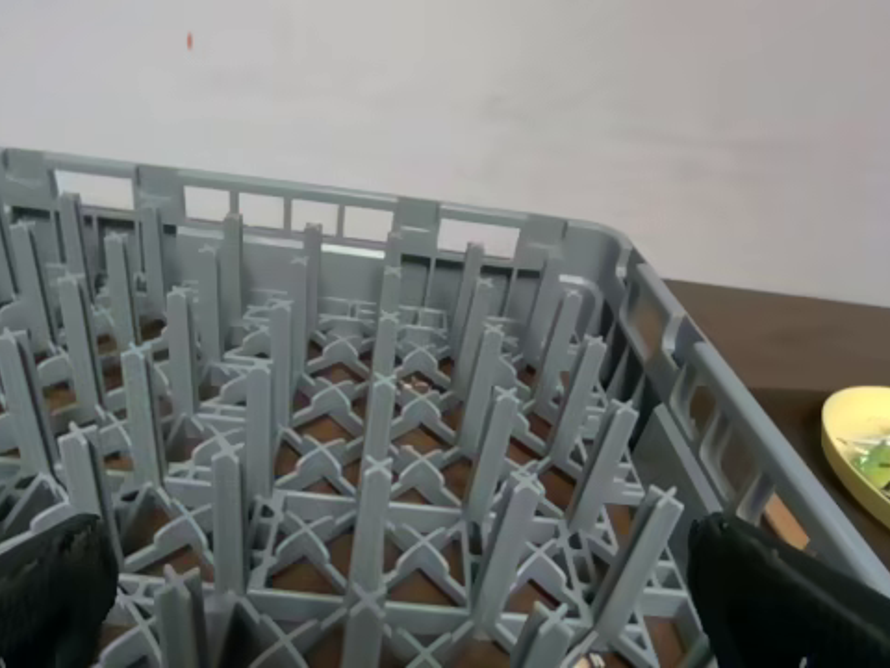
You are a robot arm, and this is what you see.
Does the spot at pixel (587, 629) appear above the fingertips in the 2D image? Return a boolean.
False.
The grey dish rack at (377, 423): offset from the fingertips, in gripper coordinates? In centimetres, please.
It's 0.7cm to the left, 7.8cm down and 14.7cm forward in the gripper's frame.
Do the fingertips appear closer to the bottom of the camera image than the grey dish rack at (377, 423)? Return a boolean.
True.
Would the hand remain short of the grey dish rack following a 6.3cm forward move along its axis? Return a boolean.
True
